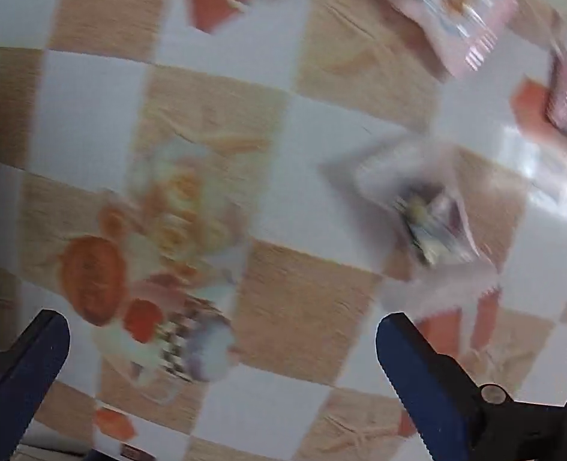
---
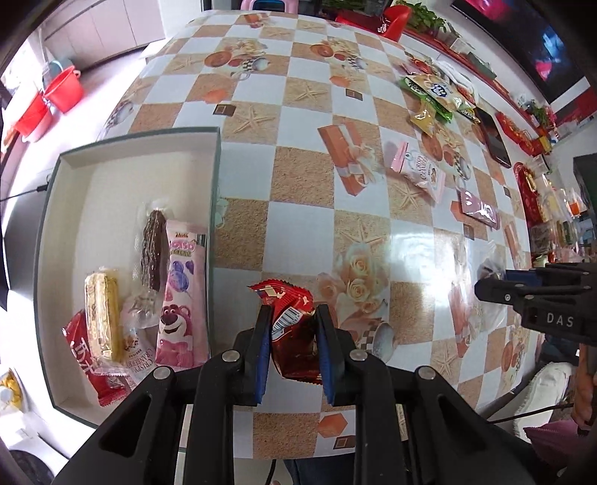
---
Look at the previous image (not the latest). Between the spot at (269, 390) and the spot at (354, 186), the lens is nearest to the spot at (354, 186).
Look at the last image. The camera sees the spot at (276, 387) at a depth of 17.1 cm.
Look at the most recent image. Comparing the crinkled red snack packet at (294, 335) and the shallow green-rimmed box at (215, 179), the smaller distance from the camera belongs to the crinkled red snack packet.
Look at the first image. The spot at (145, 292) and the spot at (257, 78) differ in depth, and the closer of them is the spot at (257, 78).
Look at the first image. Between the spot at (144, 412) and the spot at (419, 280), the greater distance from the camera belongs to the spot at (144, 412).
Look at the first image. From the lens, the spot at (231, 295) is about 14.8 cm away.
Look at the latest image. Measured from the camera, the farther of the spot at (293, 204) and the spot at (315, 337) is the spot at (293, 204).
